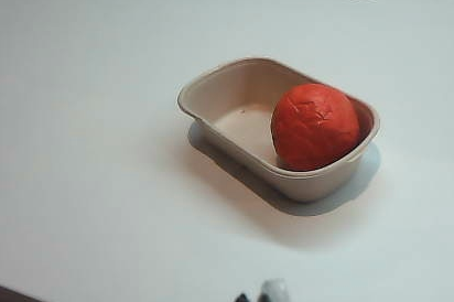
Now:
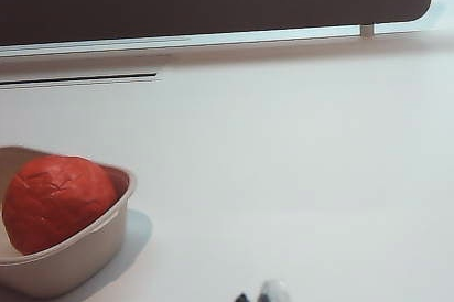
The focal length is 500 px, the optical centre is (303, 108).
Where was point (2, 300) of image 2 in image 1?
[265, 193]
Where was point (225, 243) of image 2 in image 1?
[448, 190]
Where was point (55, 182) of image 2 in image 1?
[320, 112]
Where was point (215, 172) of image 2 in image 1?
[435, 113]
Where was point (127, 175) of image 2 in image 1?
[371, 112]
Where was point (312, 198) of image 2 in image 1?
out of view
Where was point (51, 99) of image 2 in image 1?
[278, 3]
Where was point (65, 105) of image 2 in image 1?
[291, 11]
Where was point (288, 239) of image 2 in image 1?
out of view
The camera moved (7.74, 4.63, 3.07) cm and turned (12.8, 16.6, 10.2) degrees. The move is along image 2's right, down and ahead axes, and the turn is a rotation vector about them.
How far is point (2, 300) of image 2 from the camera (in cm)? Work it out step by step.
Same point in image 1: (265, 193)
Lens distortion: small
Corrected for the turn = (265, 193) rotated by (-12.8, -16.6, -10.2) degrees = (133, 345)
Disparity in x = 133 - 2 = 131 px
Pixels from centre = 133 - 303 = -170 px
Depth = (focal length * move right - pixels from centre * move ahead) / disparity = (500 * 7.74 - (-170) * 3.07) / 131 = (3870 - (-521.9)) / 131 = 4391.9 / 131 = 33.5 cm
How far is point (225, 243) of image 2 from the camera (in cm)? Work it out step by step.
Same point in image 1: (448, 190)
Lens distortion: small
Corrected for the turn = (448, 190) rotated by (-12.8, -16.6, -10.2) degrees = (326, 289)
Disparity in x = 326 - 225 = 101 px
Pixels from centre = 326 - 303 = 23 px
Depth = (focal length * move right - pixels from centre * move ahead) / disparity = (500 * 7.74 - 23 * 3.07) / 101 = (3870 - 70.61) / 101 = 3799.39 / 101 = 37.6 cm
